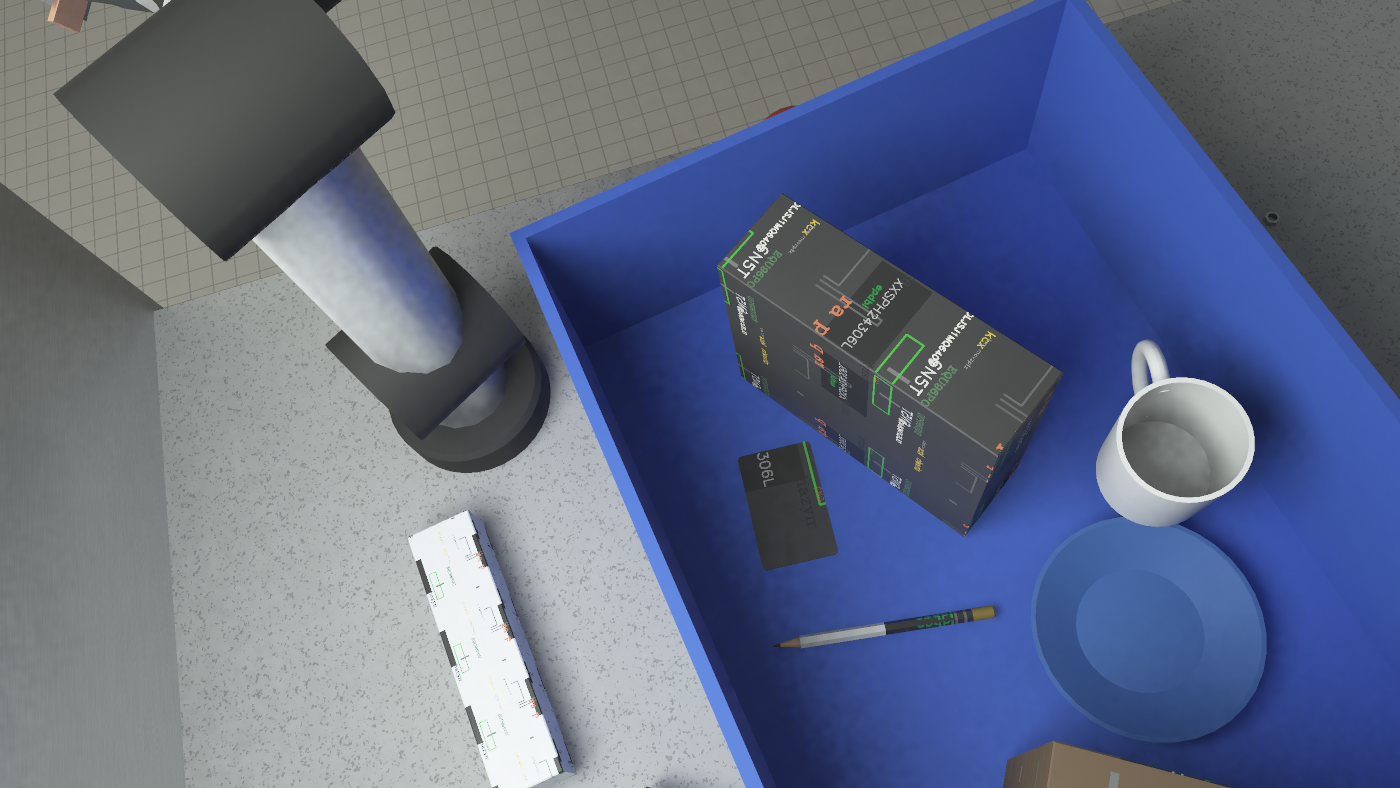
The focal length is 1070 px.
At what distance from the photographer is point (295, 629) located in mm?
773

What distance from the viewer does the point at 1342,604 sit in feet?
2.263

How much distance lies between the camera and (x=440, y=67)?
1.946 metres

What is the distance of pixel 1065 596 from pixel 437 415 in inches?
16.98

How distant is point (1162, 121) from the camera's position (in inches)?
25.62

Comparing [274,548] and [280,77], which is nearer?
[280,77]

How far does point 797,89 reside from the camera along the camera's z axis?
183.1 centimetres

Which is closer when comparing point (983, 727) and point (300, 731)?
point (983, 727)

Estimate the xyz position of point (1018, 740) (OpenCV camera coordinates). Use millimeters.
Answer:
(204, 222, 683)

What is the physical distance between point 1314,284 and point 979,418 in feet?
1.191

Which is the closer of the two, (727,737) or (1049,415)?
(727,737)

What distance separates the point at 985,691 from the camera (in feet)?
2.285

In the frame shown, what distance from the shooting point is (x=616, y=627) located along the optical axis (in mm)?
745

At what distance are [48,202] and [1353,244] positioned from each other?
80.31 inches

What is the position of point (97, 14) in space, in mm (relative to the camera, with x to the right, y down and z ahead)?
(-1188, -748, 2103)

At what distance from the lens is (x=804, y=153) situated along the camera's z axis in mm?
721

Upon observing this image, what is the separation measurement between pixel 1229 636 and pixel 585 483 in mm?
445
